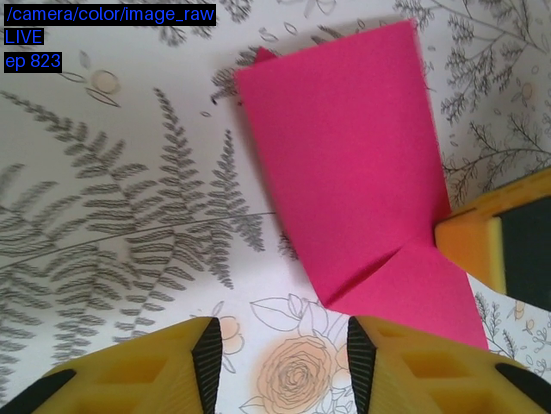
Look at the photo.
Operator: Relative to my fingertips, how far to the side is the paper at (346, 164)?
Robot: Best guess: 2.7cm right.
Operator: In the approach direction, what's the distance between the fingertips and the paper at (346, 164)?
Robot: Looks like 7.0cm.
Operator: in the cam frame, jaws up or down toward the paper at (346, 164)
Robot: Up.
